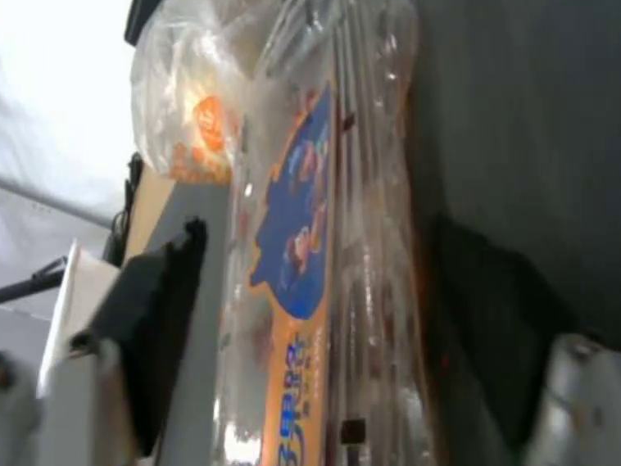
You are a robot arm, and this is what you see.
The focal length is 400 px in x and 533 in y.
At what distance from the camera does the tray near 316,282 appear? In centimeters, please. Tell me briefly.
Roughly 12.5 centimeters.
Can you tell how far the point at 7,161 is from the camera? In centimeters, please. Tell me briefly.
Roughly 78.5 centimeters from the viewpoint.
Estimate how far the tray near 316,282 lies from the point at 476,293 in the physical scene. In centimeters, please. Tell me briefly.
Just about 4.6 centimeters.
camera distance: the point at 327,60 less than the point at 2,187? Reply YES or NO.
YES
